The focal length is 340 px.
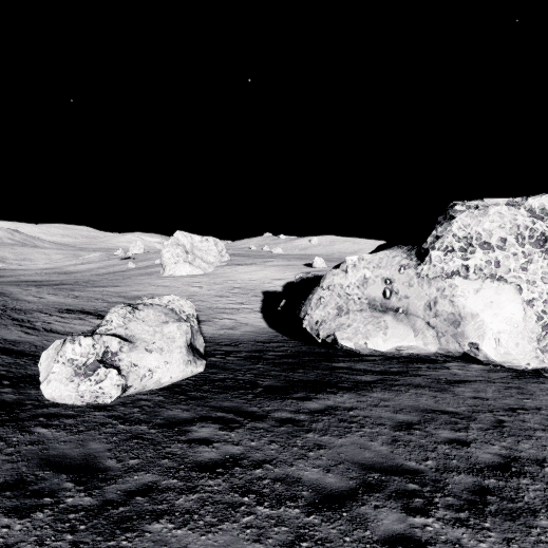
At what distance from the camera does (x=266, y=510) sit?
204 inches

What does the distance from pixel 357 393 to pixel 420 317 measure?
228 inches

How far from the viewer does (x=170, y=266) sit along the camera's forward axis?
54.7 meters

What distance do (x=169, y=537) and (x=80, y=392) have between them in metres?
5.35

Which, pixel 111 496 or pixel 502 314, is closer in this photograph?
pixel 111 496

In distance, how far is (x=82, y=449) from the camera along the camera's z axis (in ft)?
21.1

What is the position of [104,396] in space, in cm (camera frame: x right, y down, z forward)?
(-444, 319, 858)

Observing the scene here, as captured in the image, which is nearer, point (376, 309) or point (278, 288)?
point (376, 309)

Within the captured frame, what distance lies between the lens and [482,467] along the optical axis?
707cm

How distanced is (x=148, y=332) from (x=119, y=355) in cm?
174

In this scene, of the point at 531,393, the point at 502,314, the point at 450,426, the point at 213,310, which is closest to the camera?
the point at 450,426

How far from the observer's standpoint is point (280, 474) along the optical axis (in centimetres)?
620

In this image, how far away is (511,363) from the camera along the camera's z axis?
13.8 meters

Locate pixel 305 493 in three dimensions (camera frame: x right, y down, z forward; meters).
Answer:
(0.51, 3.65, 5.70)

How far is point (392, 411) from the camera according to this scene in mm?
9875

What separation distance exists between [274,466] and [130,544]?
2.89 m

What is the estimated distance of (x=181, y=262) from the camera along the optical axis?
182 ft

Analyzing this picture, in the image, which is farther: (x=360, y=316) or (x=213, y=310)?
(x=213, y=310)

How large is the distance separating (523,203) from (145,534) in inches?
650

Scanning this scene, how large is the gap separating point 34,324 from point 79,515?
20234 mm

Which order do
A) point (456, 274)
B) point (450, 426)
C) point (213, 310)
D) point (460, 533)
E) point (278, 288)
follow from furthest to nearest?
point (278, 288) > point (213, 310) > point (456, 274) > point (450, 426) > point (460, 533)

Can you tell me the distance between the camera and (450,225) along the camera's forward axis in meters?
15.0

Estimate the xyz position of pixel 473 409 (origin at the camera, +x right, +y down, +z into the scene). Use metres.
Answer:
(5.85, 3.99, 10.40)
